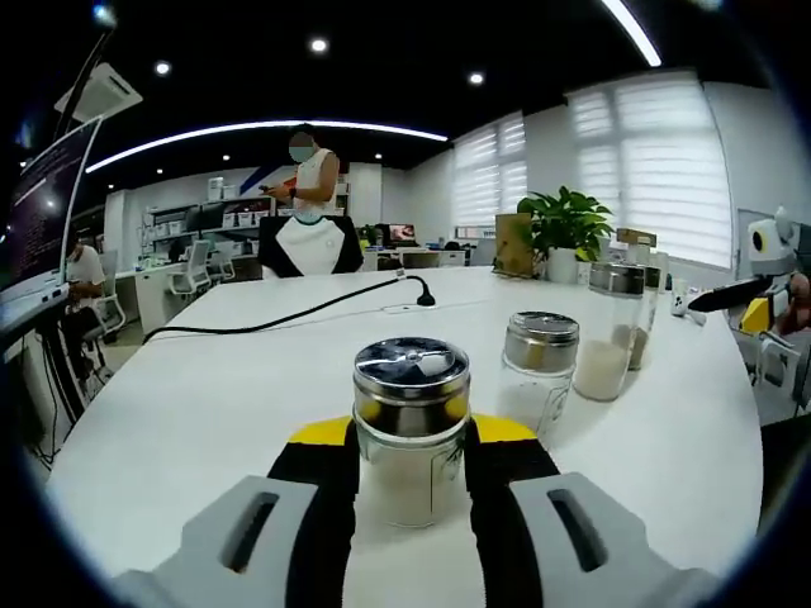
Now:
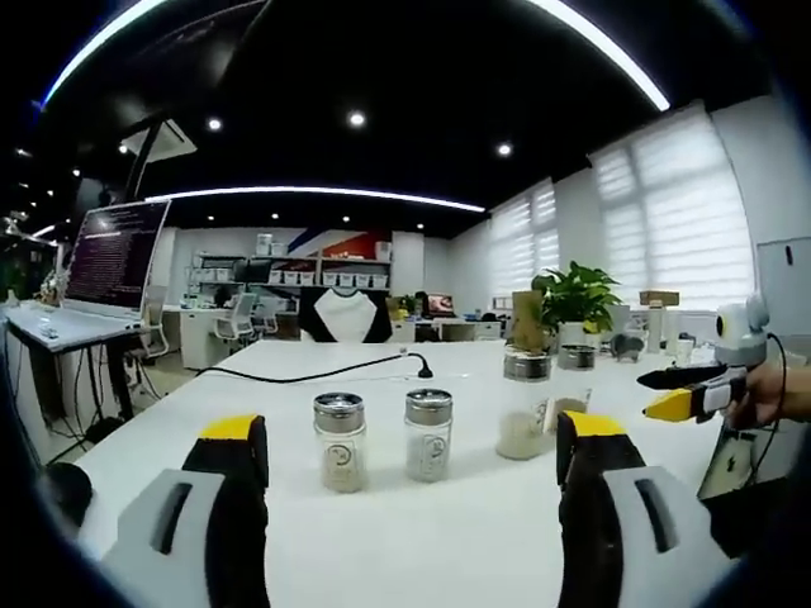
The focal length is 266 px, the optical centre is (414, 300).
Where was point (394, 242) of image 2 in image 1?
[351, 174]
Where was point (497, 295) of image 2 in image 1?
[459, 224]
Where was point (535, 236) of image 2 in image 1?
[501, 167]
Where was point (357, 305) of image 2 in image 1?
[323, 233]
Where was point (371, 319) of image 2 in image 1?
[340, 248]
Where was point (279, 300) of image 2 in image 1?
[234, 244]
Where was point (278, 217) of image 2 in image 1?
[229, 158]
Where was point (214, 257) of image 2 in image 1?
[165, 211]
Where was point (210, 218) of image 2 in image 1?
[159, 171]
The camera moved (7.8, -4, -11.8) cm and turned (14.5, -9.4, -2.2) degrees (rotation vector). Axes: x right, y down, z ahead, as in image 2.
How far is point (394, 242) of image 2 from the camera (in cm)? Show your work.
Match in image 1: (351, 174)
Lens distortion: too large to triangulate
Estimated depth ≈ 549.1 cm
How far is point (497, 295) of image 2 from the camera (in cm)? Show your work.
Match in image 1: (459, 224)
Lens distortion: small
Without the rotation = (459, 224) rotated by (-14.5, 9.4, 2.2) degrees = (505, 294)
Shift in x = 505 - 497 = 8 px, too small to triangulate
Estimated depth ≈ 427.5 cm
